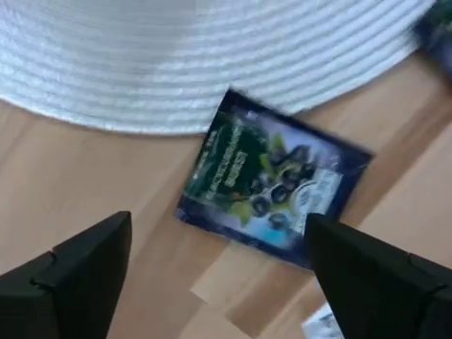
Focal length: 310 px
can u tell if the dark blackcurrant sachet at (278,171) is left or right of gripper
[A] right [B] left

[A] right

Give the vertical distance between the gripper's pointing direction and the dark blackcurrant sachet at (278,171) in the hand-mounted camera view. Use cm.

0.7 centimeters up

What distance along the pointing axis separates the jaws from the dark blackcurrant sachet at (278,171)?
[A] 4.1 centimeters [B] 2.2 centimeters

[A] 4.1 centimeters

